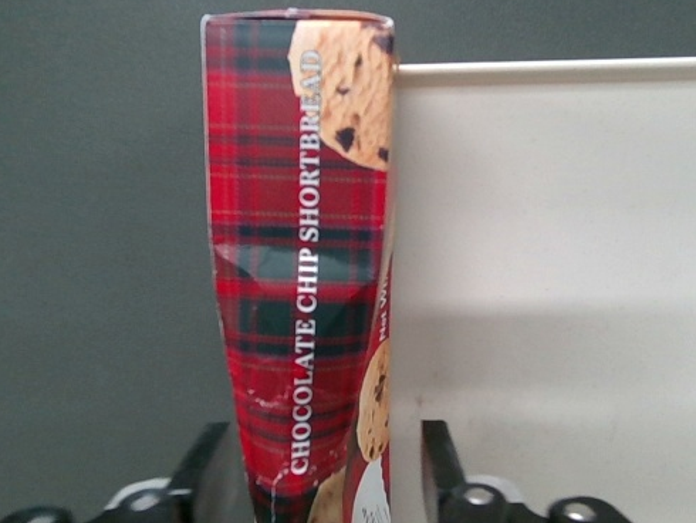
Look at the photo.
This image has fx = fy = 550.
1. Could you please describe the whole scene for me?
A red tartan box of chocolate chip shortbread stands out in the middle of the view, with its lettering running vertically. To its right is a pale, off-white tray or bin, and the surface to the left is plain dark grey. Two black gripper fingers reach in from the bottom edge.
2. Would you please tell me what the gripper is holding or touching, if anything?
The shortbread box is between the gripper's fingers, but it isn't clear from this view whether they are touching it.
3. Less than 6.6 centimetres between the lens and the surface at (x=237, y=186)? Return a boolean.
False
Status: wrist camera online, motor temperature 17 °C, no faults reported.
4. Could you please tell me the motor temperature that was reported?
The reported motor temperature is 17 °C.
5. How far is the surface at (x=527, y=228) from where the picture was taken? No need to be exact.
It's about 20 centimetres away.
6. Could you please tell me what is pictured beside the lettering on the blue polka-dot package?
The package is actually red tartan rather than blue polka-dot, and it has pictures of chocolate chip cookies on it.
